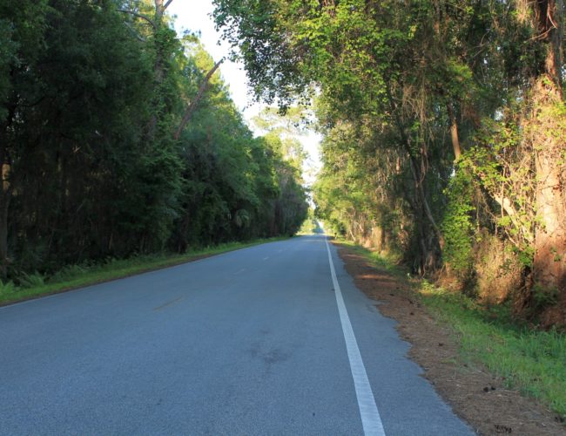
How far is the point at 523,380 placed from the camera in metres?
6.10

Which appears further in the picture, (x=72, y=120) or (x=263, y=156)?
(x=263, y=156)

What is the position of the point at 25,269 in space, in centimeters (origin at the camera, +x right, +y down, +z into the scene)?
(-1019, 205, 1930)

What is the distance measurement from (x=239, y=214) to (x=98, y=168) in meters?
26.0

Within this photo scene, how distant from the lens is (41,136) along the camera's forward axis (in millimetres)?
18625

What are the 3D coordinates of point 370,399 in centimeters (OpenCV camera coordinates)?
(93, 193, 518)

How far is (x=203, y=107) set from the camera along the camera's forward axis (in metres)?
43.0

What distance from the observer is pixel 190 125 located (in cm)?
3694

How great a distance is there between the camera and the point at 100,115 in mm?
18000

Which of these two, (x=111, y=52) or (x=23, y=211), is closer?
(x=111, y=52)

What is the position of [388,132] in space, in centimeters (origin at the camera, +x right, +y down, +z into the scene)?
(410, -332, 1888)

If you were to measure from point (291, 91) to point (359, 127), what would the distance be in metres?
4.62

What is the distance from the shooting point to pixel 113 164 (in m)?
24.4

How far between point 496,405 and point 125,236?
25.6m

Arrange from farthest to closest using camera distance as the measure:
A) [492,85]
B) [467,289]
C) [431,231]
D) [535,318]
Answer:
[431,231] > [467,289] > [492,85] > [535,318]

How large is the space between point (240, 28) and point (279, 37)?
1.15 m

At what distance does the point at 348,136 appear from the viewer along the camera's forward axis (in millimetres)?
21484

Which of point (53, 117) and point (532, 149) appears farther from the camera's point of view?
point (53, 117)

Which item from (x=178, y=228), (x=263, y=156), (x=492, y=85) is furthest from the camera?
(x=263, y=156)

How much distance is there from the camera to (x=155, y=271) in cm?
2106

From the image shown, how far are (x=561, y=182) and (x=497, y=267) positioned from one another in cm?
347

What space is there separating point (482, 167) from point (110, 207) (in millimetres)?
19974

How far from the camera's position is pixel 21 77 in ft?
51.4
